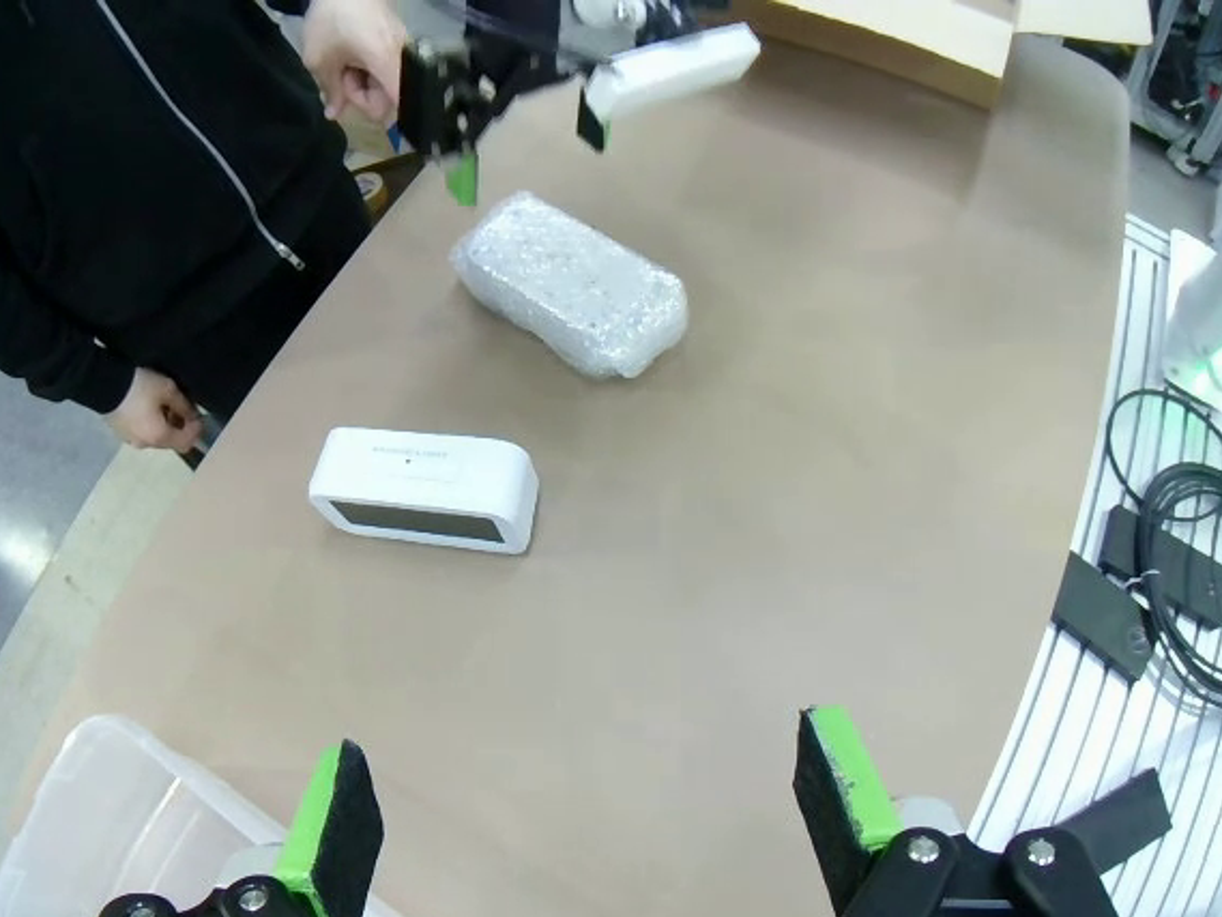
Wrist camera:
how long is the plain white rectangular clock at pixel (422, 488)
0.14 metres end to end.
